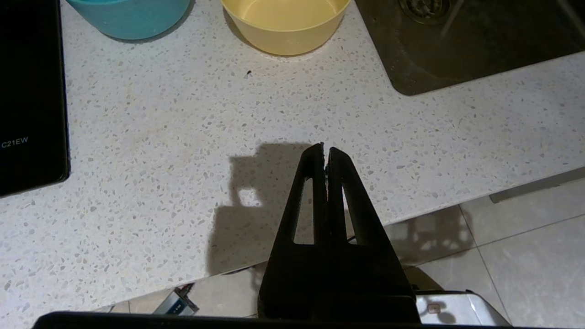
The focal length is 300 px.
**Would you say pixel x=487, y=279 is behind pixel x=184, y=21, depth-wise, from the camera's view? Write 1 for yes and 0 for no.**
1

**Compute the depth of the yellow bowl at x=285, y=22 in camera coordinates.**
About 29.6 cm.

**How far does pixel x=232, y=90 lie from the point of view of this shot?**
Roughly 27.4 cm from the viewpoint.

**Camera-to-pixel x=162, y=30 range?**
Approximately 28.0 cm.

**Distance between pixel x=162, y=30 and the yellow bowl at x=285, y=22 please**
Somewhere around 11.9 cm.

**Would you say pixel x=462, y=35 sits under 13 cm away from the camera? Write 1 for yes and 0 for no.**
0

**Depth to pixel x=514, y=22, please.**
Maybe 29.2 cm.

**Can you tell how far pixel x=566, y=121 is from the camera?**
26.0 cm.

